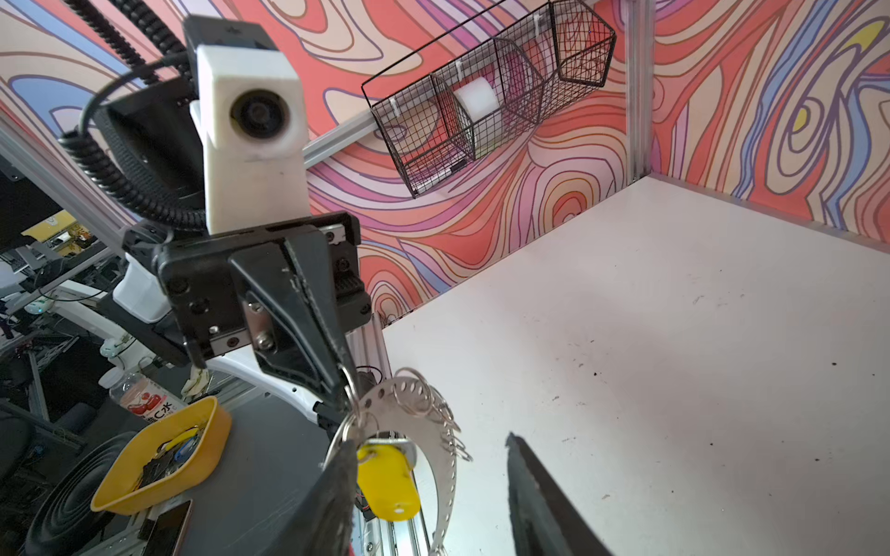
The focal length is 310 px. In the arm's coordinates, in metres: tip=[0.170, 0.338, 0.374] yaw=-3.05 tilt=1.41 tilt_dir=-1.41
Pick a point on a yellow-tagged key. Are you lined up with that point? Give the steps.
Yellow-tagged key: at (384, 471)
Where the gripper would land if it went straight down: below the image
Gap right in the image: about -0.028 m
Gap up in the image: about 0.012 m
Image right, in the arm's axes = (cos(yaw), sin(yaw)) = (cos(-3.05), sin(-3.05)) = (-0.996, -0.091)
Image up, in the arm's axes = (-sin(yaw), cos(yaw)) = (0.091, -0.996)
Move = gap right * image right + gap up * image up = -0.028 * (-0.996, -0.091) + 0.012 * (0.091, -0.996) = (0.029, -0.009) m
Target = tip + move = (0.170, 0.338) + (0.029, -0.009) = (0.199, 0.329) m
Distance to move = sqrt(0.029^2 + (-0.009)^2) = 0.030 m
Lined up (within 0.02 m)? 0.030 >= 0.02, so no
